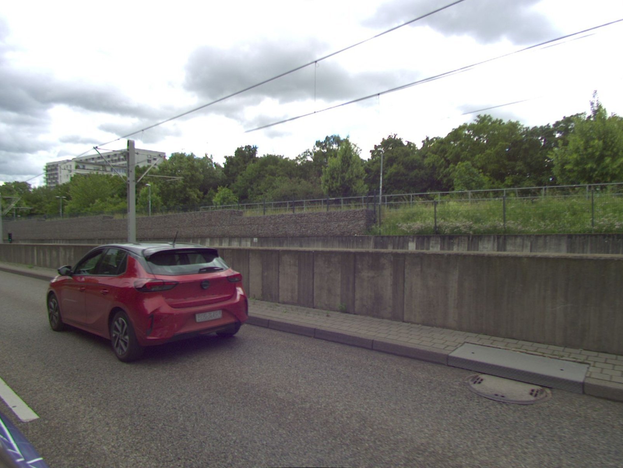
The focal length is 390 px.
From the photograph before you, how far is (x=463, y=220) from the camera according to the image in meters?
14.8

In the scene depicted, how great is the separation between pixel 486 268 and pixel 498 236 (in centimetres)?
918

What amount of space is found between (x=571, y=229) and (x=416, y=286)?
9489 mm

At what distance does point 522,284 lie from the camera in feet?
15.5

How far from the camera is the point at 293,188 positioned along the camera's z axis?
1783 inches

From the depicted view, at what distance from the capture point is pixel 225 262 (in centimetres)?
414

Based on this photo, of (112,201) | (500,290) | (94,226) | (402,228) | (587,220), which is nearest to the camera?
(500,290)

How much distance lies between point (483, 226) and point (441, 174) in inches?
1196

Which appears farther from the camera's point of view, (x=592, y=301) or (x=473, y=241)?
(x=473, y=241)

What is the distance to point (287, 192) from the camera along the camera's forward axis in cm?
4583

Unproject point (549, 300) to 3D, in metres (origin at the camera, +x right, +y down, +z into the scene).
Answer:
(2.78, 0.75, 4.54)

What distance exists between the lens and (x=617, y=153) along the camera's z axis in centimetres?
1810

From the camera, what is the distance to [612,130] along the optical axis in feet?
58.2

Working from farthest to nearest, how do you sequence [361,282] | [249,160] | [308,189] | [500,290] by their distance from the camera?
[249,160], [308,189], [361,282], [500,290]

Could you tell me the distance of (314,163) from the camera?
52215 millimetres

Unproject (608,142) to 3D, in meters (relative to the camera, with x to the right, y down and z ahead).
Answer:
(13.44, -4.01, 17.62)

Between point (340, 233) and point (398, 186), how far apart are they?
2799cm

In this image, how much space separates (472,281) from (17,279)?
16328 millimetres

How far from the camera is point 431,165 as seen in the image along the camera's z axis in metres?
43.4

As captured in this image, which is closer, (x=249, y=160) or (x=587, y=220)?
(x=587, y=220)

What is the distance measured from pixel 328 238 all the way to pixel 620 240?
10651 mm

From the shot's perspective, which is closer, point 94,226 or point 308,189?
point 94,226

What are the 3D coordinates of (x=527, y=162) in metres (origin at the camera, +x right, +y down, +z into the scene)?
(21.62, -7.01, 38.97)
